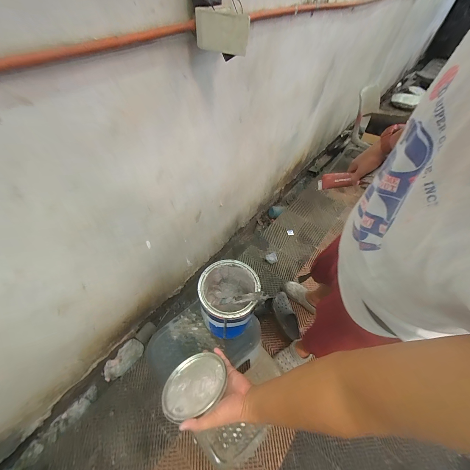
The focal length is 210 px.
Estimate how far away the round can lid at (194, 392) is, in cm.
50.0
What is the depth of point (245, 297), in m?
0.599
